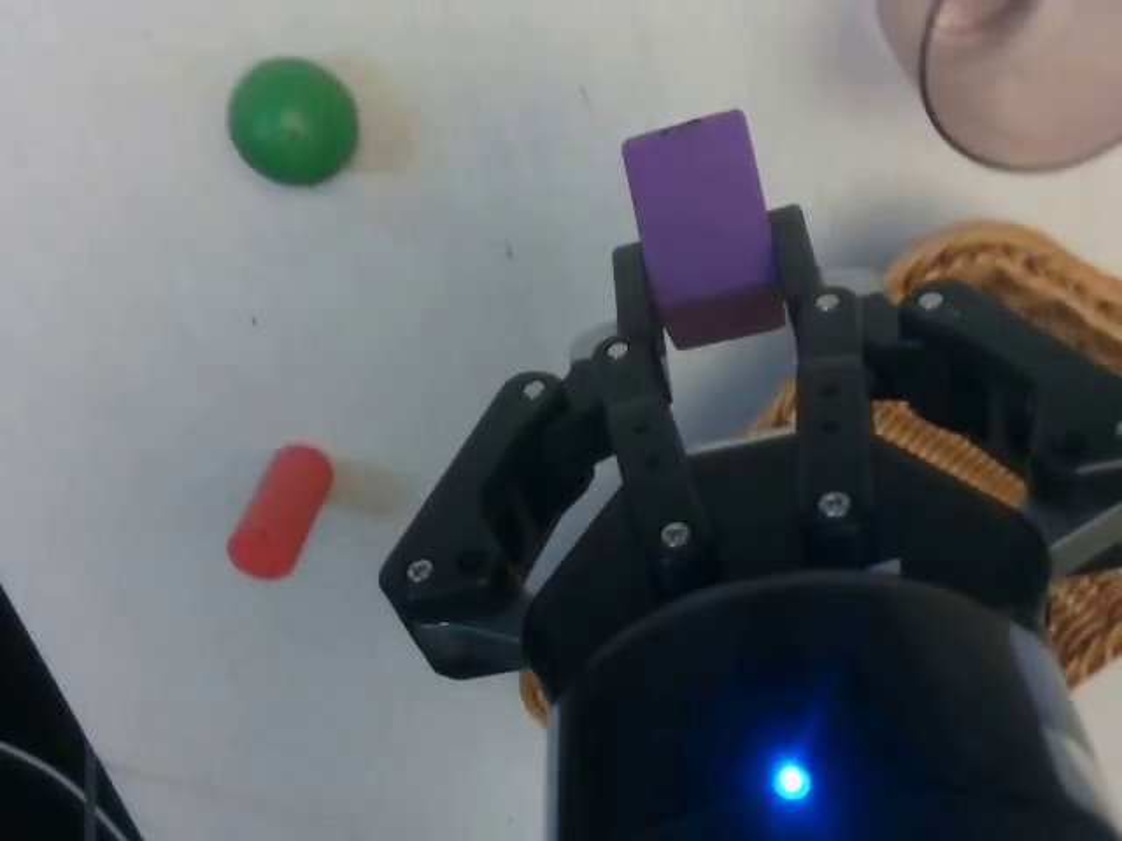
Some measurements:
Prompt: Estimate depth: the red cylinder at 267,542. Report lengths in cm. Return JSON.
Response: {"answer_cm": 44.3}

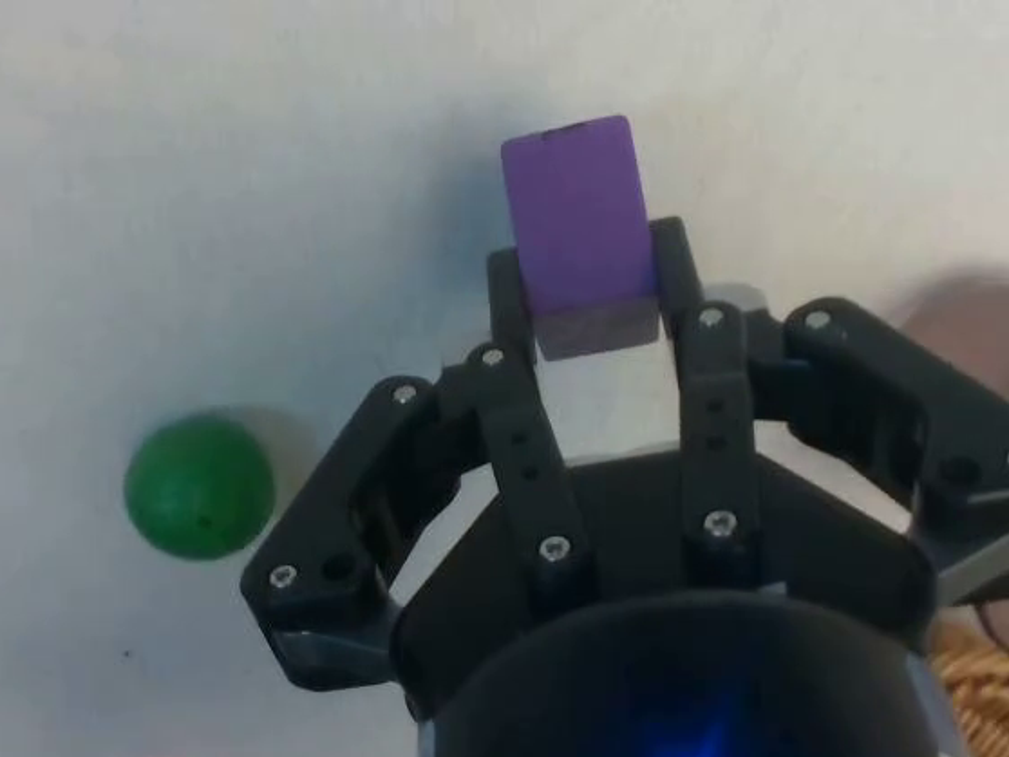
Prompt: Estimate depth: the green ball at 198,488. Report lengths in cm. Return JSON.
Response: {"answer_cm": 31.1}

